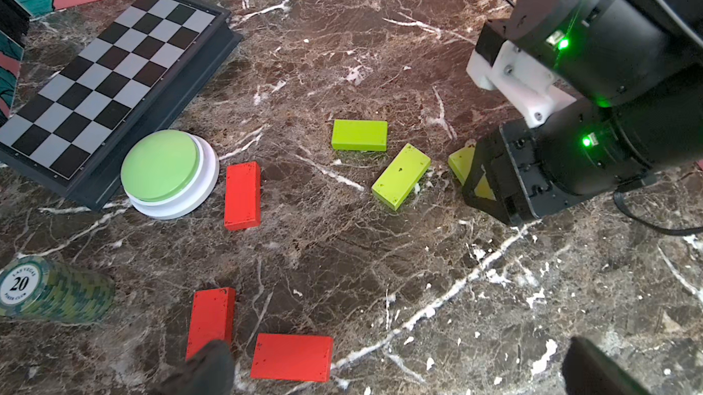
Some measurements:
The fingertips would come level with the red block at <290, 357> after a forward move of 4.5 in.
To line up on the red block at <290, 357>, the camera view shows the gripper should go down.
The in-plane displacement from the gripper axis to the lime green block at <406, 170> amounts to 0.4 in right and 2.8 in down.
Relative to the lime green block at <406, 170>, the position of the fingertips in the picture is lower.
